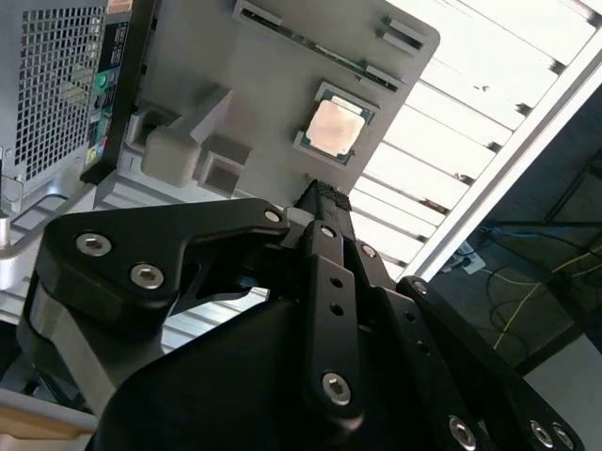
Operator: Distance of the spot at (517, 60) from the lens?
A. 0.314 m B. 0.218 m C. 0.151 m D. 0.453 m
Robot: A. 0.314 m
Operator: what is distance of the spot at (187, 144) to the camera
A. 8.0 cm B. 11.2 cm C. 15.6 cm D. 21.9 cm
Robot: D. 21.9 cm
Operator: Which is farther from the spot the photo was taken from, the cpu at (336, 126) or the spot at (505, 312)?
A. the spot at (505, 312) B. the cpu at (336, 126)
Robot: A. the spot at (505, 312)
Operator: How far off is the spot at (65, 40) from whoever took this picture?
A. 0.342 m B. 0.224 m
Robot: B. 0.224 m
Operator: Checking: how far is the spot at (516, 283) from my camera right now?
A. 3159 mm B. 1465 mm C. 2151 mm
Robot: B. 1465 mm
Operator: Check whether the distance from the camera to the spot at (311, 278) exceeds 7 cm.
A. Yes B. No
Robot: A. Yes
